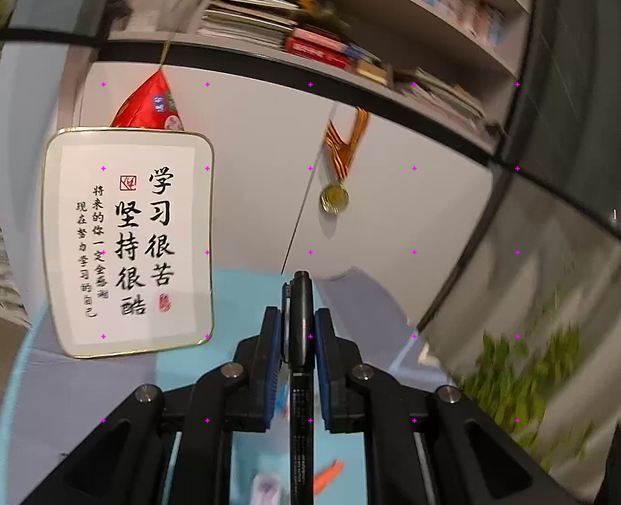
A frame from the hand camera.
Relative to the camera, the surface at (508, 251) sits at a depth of 72.4 cm.
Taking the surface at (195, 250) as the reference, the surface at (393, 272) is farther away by 48.4 cm.
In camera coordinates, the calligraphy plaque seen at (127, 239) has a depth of 24.3 cm.
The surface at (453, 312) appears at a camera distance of 89.3 cm.
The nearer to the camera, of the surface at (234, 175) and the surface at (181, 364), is the surface at (181, 364).
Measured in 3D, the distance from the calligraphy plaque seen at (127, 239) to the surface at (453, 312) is 97.7 cm.
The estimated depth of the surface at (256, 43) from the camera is 44.9 cm.
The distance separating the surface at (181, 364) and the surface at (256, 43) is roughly 57.9 cm.
